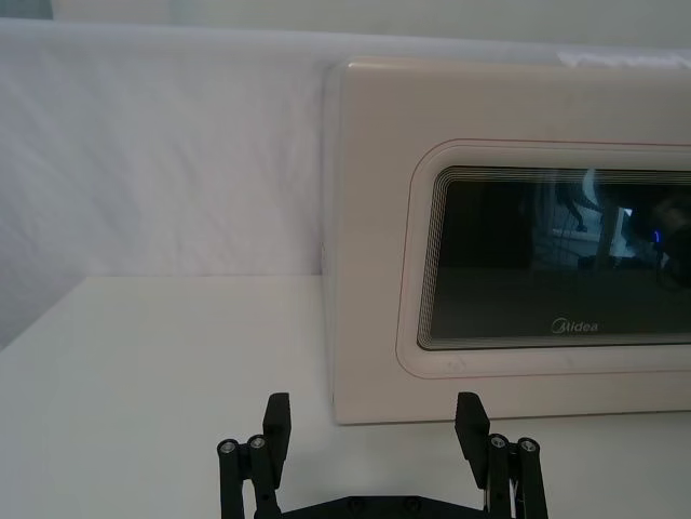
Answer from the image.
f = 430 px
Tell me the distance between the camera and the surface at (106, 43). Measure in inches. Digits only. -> 17.5
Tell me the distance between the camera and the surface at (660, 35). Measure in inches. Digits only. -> 25.1
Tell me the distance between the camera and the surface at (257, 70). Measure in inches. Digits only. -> 18.6
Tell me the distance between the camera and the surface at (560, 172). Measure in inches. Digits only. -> 9.7
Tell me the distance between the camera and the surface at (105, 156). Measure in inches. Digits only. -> 19.3
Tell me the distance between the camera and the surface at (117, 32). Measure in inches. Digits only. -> 17.3
